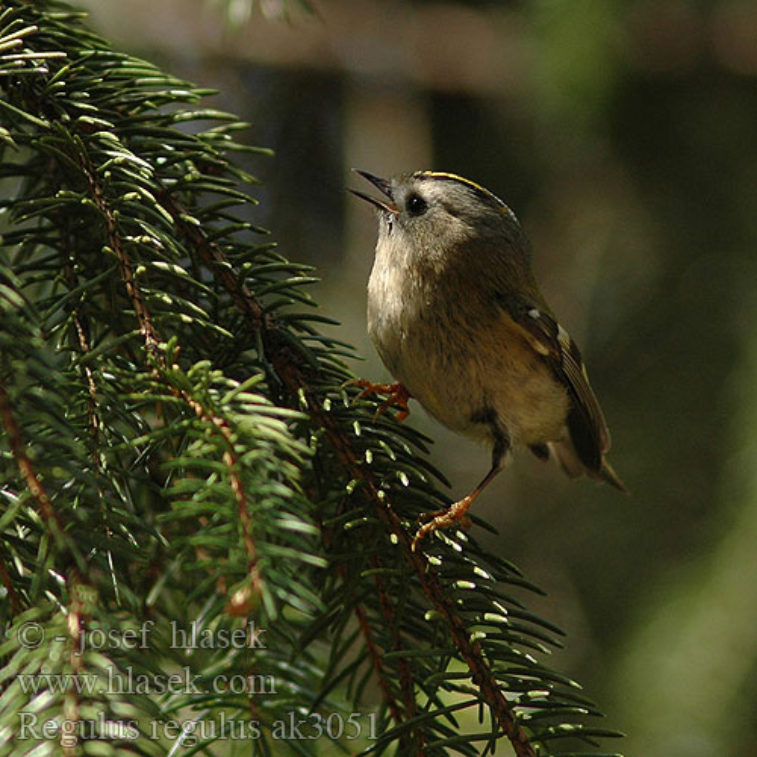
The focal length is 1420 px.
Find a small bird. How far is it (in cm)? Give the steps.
Location: (476, 332)
Edge pixels: (394, 177), (627, 492)
Apparent size = √((627 - 394)² + (492 - 177)²) = 392 px
Real size ≈ 7.5 cm
Distance = focal length × real size / apparent size = 1420 × 7.5 / 392 = 27.2 cm
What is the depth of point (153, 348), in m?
0.181
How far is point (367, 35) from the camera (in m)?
0.376
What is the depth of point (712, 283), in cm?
34.6
